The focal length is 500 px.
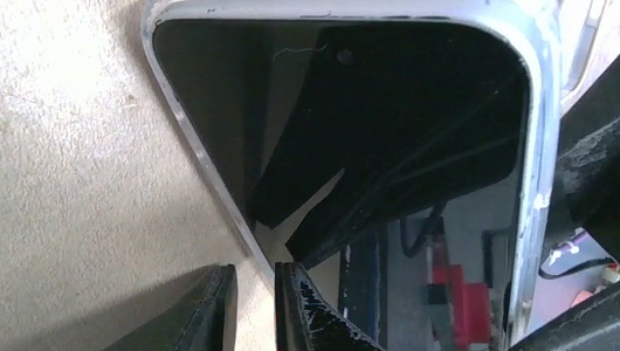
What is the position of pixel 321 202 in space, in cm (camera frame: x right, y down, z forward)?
(0.2, 0.7, 12.0)

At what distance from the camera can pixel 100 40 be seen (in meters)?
0.097

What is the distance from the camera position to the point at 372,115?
3.76 inches

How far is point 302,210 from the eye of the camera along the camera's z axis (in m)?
0.125

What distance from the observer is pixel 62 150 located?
0.099 meters

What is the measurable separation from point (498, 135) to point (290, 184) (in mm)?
50

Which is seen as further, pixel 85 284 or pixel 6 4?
pixel 85 284

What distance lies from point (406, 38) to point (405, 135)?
2.2 cm

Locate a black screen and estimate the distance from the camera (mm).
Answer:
[364,137], 101 mm

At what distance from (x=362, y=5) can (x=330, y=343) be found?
0.180 ft

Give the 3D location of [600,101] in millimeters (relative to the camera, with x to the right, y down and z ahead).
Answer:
(79, -20, 142)

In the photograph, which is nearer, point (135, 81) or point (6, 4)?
point (6, 4)

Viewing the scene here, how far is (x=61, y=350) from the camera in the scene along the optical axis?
11.5 centimetres

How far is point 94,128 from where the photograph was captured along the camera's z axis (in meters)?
0.102

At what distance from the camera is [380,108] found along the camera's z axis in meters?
0.093

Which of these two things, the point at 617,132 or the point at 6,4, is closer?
the point at 6,4

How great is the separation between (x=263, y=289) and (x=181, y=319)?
7.4 cm

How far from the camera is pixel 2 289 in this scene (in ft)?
0.325
